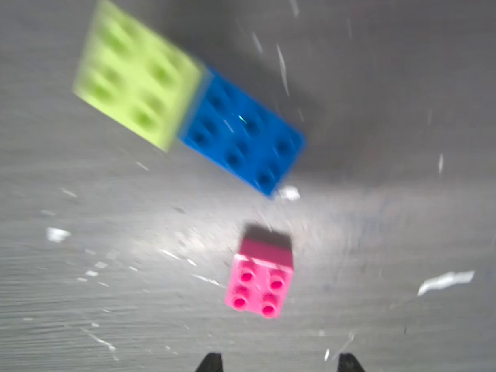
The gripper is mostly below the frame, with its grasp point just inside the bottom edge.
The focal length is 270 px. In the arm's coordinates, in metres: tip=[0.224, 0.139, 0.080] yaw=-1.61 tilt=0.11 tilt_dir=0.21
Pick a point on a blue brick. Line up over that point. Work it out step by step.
Blue brick: at (234, 132)
Where the gripper would land: (291, 275)
Gap right in the image ≈ -0.025 m
Gap up in the image ≈ 0.069 m
Image right, in the arm's axes = (cos(yaw), sin(yaw)) = (cos(-1.61), sin(-1.61)) = (-0.039, -0.999)
Image up, in the arm's axes = (-sin(yaw), cos(yaw)) = (0.999, -0.039)
Move = gap right · image right + gap up · image up = -0.025 · (-0.039, -0.999) + 0.069 · (0.999, -0.039) = (0.070, 0.022) m
New position = tip + move = (0.224, 0.139) + (0.070, 0.022) = (0.294, 0.161) m
Distance to move = √(0.070² + 0.022²) = 0.073 m
Lined up to begin with (within 0.02 m)? 0.073 ≥ 0.02, so no
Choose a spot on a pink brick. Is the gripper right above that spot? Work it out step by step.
Pink brick: at (261, 275)
Where the gripper would land: (291, 275)
Gap right in the image ≈ -0.016 m
Gap up in the image ≈ 0.000 m
Image right, in the arm's axes = (cos(yaw), sin(yaw)) = (cos(-1.61), sin(-1.61)) = (-0.039, -0.999)
Image up, in the arm's axes = (-sin(yaw), cos(yaw)) = (0.999, -0.039)
Move = gap right · image right + gap up · image up = -0.016 · (-0.039, -0.999) + 0.000 · (0.999, -0.039) = (0.001, 0.016) m
New position = tip + move = (0.224, 0.139) + (0.001, 0.016) = (0.225, 0.155) m
Distance to move = √(0.001² + 0.016²) = 0.016 m
Lined up (within 0.02 m)? 0.016 < 0.02, so yes
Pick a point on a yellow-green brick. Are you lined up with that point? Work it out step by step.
Yellow-green brick: at (139, 78)
Where the gripper would land: (291, 275)
Gap right in the image ≈ -0.051 m
Gap up in the image ≈ 0.087 m
Image right, in the arm's axes = (cos(yaw), sin(yaw)) = (cos(-1.61), sin(-1.61)) = (-0.039, -0.999)
Image up, in the arm's axes = (-sin(yaw), cos(yaw)) = (0.999, -0.039)
Move = gap right · image right + gap up · image up = -0.051 · (-0.039, -0.999) + 0.087 · (0.999, -0.039) = (0.089, 0.048) m
New position = tip + move = (0.224, 0.139) + (0.089, 0.048) = (0.313, 0.187) m
Distance to move = √(0.089² + 0.048²) = 0.101 m
Lined up (within 0.02 m)? 0.101 ≥ 0.02, so no
